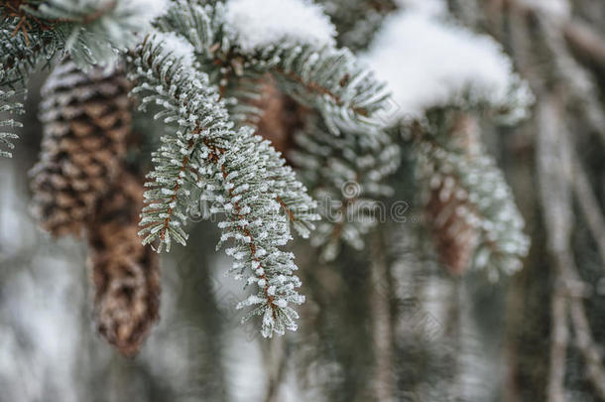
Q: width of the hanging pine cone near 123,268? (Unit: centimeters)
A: 3.2 centimeters or so.
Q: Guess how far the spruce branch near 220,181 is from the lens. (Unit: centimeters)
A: It's roughly 20.9 centimeters from the lens.
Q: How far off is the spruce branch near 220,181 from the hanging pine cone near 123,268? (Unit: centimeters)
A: Roughly 11.4 centimeters.
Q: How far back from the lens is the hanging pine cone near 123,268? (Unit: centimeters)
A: The hanging pine cone near 123,268 sits about 29.6 centimeters away.
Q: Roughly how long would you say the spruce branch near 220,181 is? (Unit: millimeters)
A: I'd say 113 millimeters.
